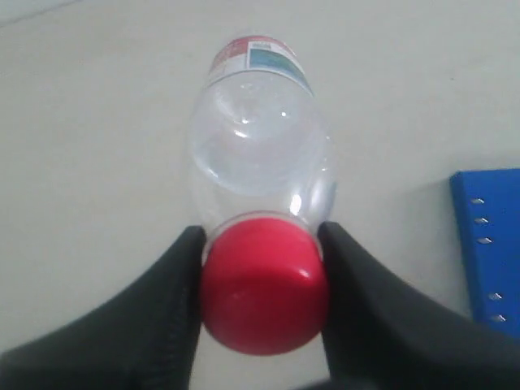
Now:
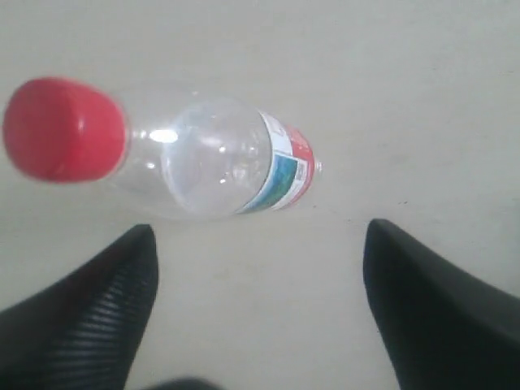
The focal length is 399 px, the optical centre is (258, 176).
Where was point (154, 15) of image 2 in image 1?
[127, 88]
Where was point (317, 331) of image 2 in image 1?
hidden
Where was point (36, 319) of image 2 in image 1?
on the gripper
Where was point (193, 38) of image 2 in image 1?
[159, 103]
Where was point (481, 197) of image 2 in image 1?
[373, 198]
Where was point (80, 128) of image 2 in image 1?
moved
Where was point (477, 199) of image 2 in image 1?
[371, 200]
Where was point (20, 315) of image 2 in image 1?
on the gripper
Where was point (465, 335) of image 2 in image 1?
on the gripper
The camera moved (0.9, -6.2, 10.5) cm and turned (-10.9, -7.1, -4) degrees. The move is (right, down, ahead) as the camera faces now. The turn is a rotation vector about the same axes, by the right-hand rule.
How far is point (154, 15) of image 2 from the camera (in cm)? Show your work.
Same point in image 1: (127, 88)
Lens distortion: small
Without the rotation = (127, 88) rotated by (10.9, 7.1, 4) degrees = (183, 0)
Shift in x = 183 - 154 = 29 px
Pixels from centre = 183 - 258 = -75 px
Depth = (focal length * move right - pixels from centre * move ahead) / shift = (399 * 0.9 - (-75) * 10.5) / 29 = (359.1 - (-787.5)) / 29 = 1146.6 / 29 = 39.5 cm
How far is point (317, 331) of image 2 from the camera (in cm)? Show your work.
Same point in image 1: hidden, so can't triangulate
Estimated depth ~ 31.6 cm
